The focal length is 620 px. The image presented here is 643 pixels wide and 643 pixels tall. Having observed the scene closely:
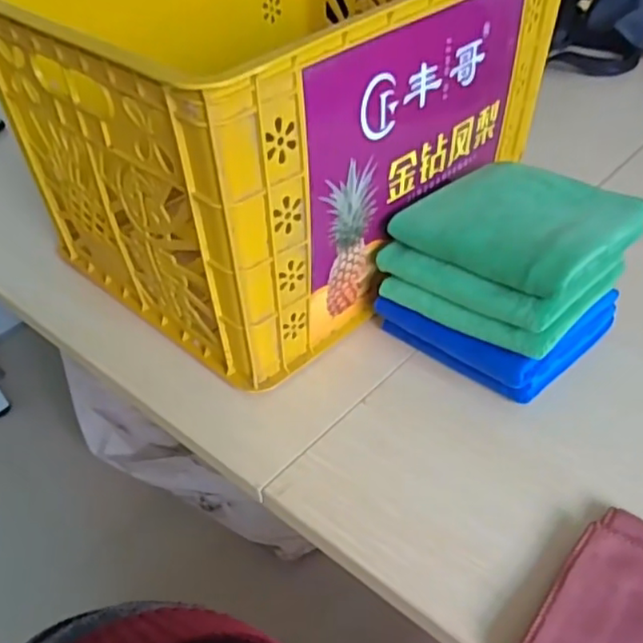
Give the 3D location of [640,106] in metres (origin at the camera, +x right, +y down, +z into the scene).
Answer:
(0.523, -0.336, 1.116)

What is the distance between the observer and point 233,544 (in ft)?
4.029

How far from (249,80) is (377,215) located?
204 mm

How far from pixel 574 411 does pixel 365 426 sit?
0.629ft

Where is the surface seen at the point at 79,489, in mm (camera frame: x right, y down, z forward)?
(-769, 538, 1867)

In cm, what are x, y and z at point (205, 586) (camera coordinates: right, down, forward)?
(-25.0, 57.1, 123.2)

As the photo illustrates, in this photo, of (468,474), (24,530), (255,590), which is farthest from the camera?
(24,530)

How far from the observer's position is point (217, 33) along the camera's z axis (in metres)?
0.907

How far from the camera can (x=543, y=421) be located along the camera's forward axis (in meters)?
0.557

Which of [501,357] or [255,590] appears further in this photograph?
[255,590]

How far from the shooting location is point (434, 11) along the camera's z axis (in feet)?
1.805

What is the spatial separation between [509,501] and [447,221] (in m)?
0.251

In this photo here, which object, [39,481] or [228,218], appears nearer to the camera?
[228,218]

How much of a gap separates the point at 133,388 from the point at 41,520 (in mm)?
1529

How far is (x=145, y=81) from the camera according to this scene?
0.459m

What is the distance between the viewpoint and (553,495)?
0.495 m

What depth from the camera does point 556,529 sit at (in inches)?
18.39

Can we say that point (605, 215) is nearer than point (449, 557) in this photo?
No

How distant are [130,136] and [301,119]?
14.1cm

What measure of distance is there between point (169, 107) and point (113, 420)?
1.031 m

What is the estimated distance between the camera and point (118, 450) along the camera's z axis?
1324mm

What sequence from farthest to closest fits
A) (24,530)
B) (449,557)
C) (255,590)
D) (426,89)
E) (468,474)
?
(24,530), (255,590), (426,89), (468,474), (449,557)

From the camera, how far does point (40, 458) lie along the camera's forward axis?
6.089ft
